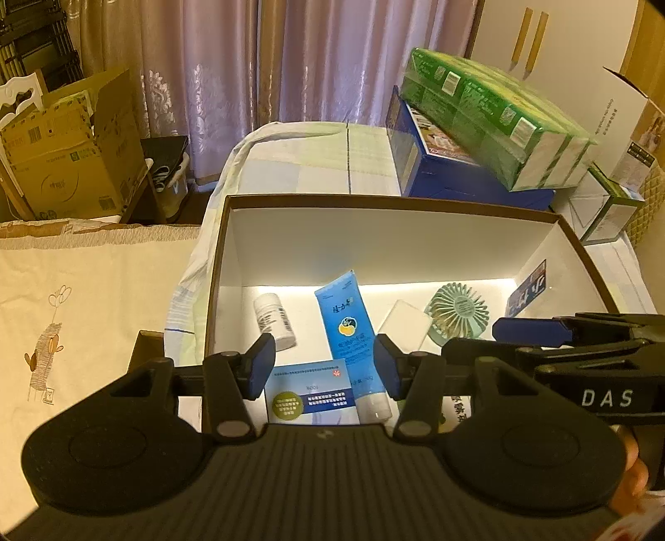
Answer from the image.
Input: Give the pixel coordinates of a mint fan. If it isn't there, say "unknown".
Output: (457,312)
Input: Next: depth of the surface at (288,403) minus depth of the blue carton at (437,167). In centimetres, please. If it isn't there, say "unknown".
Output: -15.6 centimetres
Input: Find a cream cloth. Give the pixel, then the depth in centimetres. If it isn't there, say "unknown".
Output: (83,312), 53.9 centimetres
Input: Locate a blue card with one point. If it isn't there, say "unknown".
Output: (528,291)
